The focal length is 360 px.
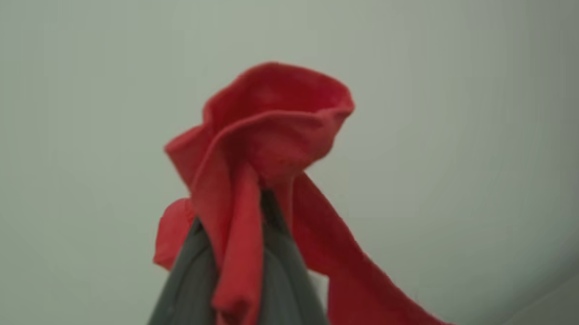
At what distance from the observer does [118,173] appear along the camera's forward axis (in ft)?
1.444

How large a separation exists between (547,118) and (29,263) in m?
0.833

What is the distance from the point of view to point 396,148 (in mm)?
570

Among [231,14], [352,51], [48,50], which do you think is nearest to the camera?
[48,50]

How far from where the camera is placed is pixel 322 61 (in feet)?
1.710

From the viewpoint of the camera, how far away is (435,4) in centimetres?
57.2

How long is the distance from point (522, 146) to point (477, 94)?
0.414 feet

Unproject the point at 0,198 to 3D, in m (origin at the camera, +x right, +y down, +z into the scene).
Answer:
(-0.362, 0.045, 0.391)

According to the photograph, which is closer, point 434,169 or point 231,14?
point 231,14

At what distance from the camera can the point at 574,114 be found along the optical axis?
682 mm

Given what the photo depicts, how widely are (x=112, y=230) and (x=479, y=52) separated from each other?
0.614m

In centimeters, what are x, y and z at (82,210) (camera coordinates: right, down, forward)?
(-26.8, 6.2, 42.6)

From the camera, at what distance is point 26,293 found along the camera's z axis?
0.403 meters

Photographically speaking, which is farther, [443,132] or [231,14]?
[443,132]

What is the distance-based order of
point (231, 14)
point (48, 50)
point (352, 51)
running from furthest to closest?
1. point (352, 51)
2. point (231, 14)
3. point (48, 50)

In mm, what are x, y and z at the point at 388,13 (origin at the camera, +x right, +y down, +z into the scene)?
(141, -218, 546)

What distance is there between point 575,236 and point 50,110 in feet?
2.887

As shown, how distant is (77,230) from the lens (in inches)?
16.69

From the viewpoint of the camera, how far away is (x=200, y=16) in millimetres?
452

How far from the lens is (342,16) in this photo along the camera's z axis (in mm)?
521

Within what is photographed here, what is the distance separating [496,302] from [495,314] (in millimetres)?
21

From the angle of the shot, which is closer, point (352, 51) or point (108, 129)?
point (108, 129)

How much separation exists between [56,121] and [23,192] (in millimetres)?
101
